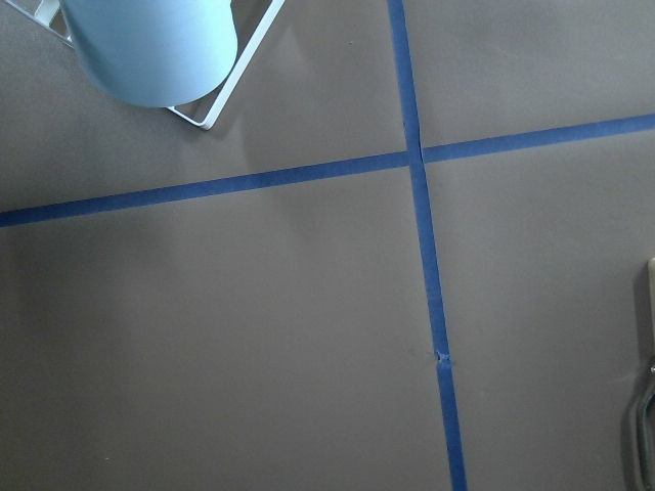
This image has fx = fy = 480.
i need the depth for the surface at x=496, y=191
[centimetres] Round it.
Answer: about 31 cm
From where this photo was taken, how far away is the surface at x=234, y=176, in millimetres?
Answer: about 315 mm
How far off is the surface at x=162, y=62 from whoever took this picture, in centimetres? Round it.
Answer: about 20 cm
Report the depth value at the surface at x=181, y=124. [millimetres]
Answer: about 315 mm
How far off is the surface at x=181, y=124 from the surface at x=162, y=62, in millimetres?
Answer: about 115 mm
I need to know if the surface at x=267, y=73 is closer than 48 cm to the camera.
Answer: yep
